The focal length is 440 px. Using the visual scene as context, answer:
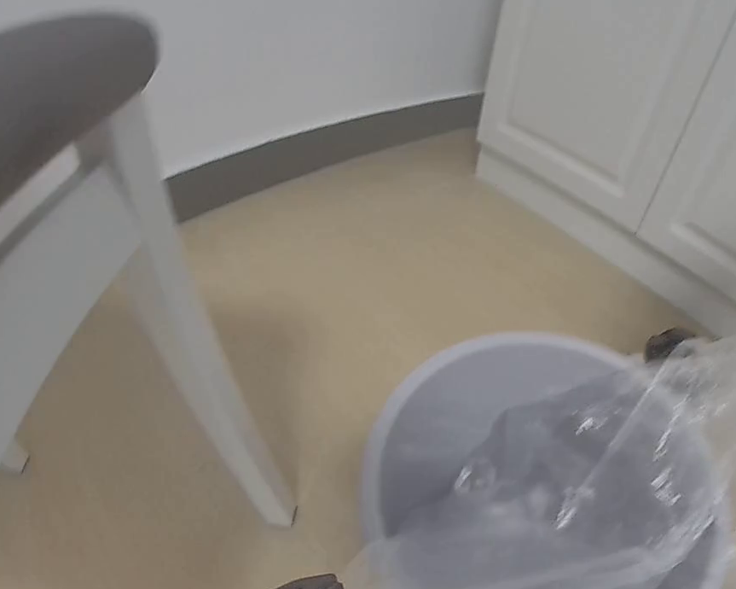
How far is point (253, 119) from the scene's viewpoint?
0.826m

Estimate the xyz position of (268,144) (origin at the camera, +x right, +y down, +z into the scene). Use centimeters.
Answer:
(-19.9, -28.3, 87.2)

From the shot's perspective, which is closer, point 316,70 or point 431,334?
point 431,334

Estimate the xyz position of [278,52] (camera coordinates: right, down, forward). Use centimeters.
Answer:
(-17.8, -41.9, 77.2)

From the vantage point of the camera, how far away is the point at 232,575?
1.327 ft

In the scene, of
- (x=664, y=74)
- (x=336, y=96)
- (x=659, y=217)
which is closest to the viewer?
(x=664, y=74)

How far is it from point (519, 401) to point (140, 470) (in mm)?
442

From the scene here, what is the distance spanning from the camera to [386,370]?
22.95 inches

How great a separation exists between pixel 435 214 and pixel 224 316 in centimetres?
41.9

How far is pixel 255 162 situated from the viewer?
876 mm

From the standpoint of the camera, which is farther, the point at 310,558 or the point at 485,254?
the point at 485,254

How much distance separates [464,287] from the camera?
0.698 metres

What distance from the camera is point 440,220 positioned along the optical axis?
2.739 feet

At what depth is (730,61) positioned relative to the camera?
433 millimetres

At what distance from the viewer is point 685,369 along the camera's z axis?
9.57 inches

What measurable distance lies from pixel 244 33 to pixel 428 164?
0.468 metres

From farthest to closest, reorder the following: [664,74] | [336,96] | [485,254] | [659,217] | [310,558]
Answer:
[336,96] > [485,254] > [659,217] > [664,74] > [310,558]

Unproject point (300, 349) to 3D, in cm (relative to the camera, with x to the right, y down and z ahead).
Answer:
(-9.2, 7.2, 61.7)

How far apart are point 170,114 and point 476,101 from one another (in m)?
0.732

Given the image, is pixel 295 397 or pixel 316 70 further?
pixel 316 70

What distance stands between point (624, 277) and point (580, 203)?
16.5cm

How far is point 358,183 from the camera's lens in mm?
936

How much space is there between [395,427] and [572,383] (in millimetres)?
147
